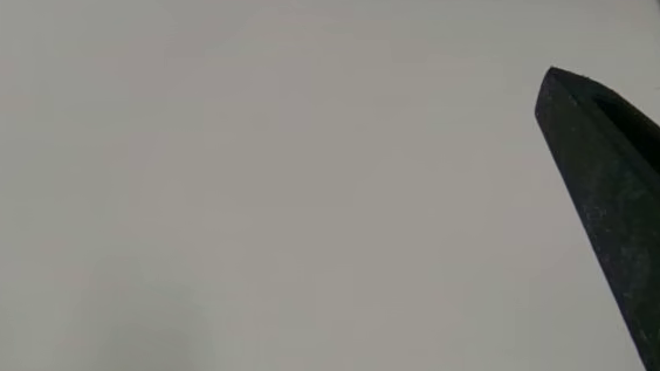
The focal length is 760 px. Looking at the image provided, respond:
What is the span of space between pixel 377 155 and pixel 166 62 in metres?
0.12

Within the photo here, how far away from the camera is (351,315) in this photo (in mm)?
298

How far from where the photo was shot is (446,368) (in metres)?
0.29

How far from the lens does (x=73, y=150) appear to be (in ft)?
1.10

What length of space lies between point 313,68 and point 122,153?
0.11 m

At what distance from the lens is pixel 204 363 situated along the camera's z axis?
280 millimetres

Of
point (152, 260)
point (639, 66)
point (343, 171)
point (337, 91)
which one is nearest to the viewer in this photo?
point (152, 260)

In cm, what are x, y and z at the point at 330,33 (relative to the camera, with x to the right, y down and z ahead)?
(0.0, -8.0, 39.7)

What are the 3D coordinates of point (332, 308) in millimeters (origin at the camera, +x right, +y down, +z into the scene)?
(0, 46, 299)

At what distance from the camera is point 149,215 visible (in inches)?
12.48

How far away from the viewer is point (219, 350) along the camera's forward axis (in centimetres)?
28.4

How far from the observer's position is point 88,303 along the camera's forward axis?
0.29 m

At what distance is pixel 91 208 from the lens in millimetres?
317

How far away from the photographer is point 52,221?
311 millimetres

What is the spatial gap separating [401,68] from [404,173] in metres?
0.07

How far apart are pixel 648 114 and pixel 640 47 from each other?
1.85 inches

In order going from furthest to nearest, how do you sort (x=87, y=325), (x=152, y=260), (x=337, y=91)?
(x=337, y=91), (x=152, y=260), (x=87, y=325)

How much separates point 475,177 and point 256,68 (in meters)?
0.12

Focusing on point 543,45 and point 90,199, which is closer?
point 90,199

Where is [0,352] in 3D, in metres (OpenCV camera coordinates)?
(-0.123, 0.063, 0.274)

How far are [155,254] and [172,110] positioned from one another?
0.08 meters

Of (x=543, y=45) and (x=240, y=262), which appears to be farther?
(x=543, y=45)

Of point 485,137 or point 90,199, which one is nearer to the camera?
point 90,199
